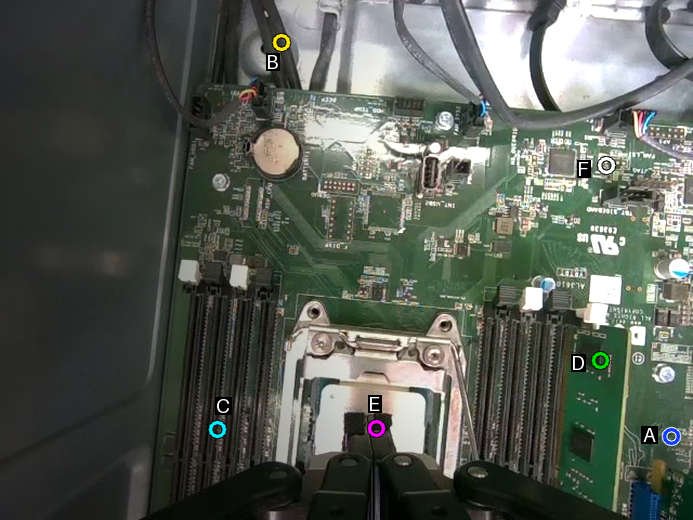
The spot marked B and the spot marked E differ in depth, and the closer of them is the spot marked E.
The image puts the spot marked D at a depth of 0.16 metres.
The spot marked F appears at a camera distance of 0.18 metres.
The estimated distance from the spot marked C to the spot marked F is 0.20 metres.
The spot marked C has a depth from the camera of 0.18 metres.
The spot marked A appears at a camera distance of 0.18 metres.
